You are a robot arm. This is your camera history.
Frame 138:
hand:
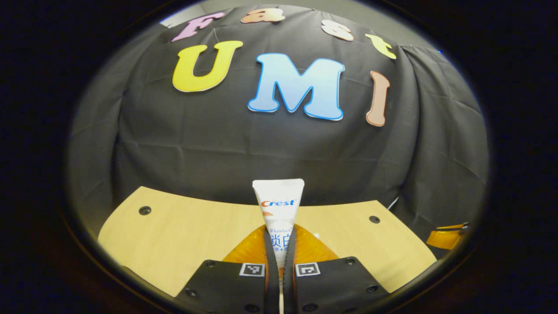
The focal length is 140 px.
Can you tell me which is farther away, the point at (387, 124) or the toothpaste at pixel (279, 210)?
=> The point at (387, 124)
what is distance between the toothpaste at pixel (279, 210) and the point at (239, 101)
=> About 53.1 cm
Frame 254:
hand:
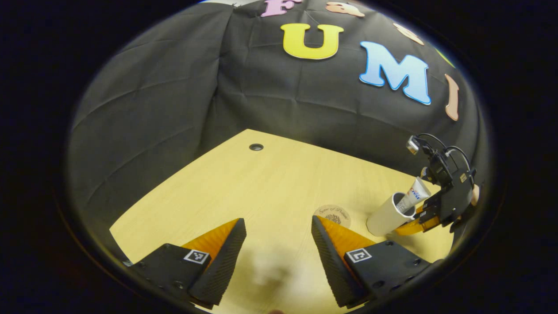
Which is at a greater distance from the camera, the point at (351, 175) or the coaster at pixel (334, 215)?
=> The point at (351, 175)
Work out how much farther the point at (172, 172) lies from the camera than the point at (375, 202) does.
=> About 36.8 cm
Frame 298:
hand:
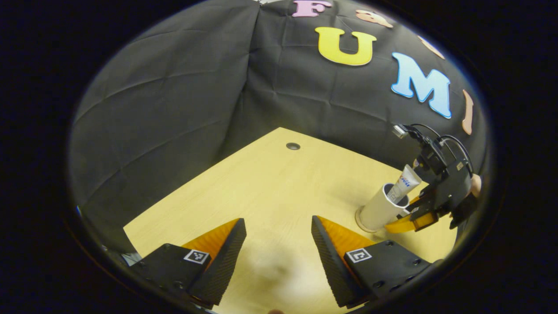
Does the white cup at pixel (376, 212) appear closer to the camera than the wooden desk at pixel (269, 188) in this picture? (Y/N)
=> Y
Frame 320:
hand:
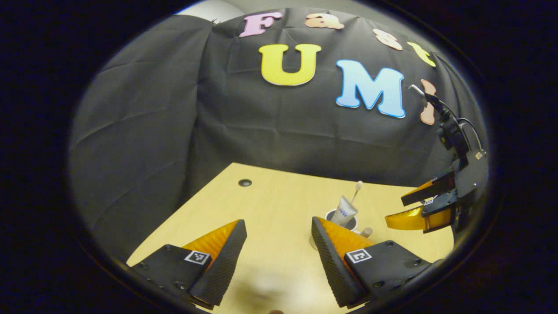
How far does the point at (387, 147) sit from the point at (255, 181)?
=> About 73.1 cm
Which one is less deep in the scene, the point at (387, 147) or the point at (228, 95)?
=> The point at (387, 147)
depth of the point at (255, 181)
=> About 56.6 cm
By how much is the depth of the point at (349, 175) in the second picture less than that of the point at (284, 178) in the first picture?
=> 14.8 cm
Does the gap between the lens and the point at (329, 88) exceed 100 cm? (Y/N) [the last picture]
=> N
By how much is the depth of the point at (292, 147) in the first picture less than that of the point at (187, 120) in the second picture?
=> 15.0 cm
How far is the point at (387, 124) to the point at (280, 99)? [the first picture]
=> About 58.6 cm
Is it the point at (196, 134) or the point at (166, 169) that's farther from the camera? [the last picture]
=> The point at (196, 134)
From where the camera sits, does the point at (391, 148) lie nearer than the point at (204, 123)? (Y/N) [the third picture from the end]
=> Y
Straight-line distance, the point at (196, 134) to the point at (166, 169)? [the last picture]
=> About 37.4 cm
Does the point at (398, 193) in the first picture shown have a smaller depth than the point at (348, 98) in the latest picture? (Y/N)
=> N
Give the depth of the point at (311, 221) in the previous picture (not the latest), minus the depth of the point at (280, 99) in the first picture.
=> -23.1 cm
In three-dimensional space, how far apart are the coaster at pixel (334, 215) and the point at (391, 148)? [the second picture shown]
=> About 55.3 cm
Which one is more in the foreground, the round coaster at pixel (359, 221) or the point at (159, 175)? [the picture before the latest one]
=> The round coaster at pixel (359, 221)
